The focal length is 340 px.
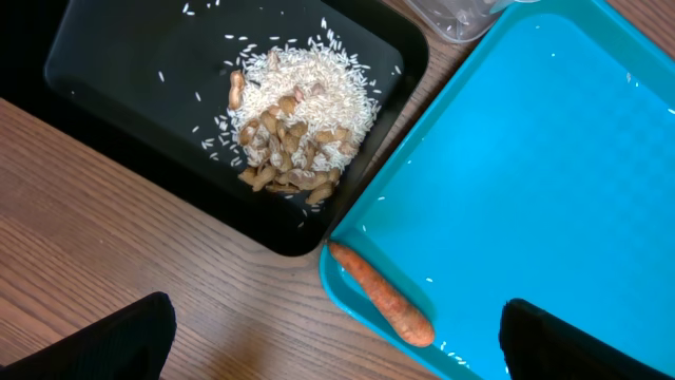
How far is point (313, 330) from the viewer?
12.41 inches

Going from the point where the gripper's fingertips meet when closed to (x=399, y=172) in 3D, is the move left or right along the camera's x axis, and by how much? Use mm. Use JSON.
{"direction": "right", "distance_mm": 50}

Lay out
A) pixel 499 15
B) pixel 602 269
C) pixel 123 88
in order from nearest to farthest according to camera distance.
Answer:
1. pixel 499 15
2. pixel 123 88
3. pixel 602 269

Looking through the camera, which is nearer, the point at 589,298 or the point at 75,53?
the point at 75,53

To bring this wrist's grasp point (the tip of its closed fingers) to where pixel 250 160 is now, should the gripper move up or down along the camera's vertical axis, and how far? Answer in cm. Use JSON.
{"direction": "up", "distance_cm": 5.7}

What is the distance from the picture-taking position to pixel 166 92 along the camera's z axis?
271 millimetres

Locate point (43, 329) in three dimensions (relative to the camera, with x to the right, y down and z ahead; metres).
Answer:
(-0.279, 0.132, 0.321)

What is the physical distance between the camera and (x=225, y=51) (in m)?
0.263

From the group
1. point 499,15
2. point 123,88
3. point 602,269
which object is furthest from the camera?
point 602,269

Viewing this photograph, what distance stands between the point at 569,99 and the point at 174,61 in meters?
0.309

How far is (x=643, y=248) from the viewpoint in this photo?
0.288 m

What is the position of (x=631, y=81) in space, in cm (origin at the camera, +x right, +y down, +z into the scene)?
(22.5, -8.4, 26.1)

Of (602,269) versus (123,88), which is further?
(602,269)

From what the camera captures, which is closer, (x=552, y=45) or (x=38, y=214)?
(x=552, y=45)

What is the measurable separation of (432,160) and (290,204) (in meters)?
0.122

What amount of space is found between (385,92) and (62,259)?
0.319m

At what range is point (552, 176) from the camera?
0.277 metres

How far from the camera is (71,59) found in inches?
10.52

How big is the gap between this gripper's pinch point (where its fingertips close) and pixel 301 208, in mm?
196

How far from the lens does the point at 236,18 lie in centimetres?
25.8

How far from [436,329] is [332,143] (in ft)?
0.631

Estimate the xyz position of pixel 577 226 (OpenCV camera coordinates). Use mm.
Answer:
(201, 30, 285)

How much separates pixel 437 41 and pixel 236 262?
24.6 cm

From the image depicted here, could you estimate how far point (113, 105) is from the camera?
0.273 meters

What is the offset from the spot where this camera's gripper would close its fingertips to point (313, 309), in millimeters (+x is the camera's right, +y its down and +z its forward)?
(-22, 74, 216)

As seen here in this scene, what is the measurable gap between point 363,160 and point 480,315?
178 millimetres

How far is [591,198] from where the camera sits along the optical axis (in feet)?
0.919
